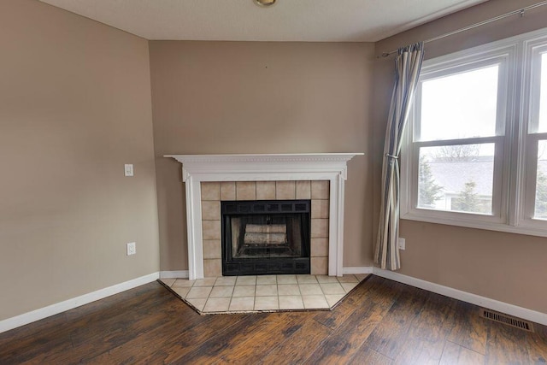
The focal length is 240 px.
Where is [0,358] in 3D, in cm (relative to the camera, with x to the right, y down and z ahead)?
(-172, 111, 152)

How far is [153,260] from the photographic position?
2.53m

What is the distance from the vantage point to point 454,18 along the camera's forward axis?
79.4 inches

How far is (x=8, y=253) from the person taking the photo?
177 cm

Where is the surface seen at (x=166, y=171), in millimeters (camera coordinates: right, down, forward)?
(-1115, -116, 2498)

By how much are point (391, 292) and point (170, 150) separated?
258cm

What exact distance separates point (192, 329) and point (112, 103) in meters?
2.06

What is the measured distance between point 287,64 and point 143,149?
1699 mm

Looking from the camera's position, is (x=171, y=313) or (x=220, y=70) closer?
(x=171, y=313)

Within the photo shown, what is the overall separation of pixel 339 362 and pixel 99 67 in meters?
2.95

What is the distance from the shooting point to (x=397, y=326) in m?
1.79

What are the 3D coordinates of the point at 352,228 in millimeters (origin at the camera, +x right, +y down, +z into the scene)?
(858, 501, 2607)

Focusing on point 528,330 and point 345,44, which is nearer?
point 528,330

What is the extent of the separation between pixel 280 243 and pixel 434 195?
1606 millimetres

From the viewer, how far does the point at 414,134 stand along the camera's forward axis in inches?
91.0

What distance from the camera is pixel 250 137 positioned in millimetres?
2510

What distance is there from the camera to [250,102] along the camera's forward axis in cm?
249

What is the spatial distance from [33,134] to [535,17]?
3770mm

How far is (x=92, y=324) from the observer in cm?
184

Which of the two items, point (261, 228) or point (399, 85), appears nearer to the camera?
point (399, 85)

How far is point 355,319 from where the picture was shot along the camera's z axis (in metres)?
1.87
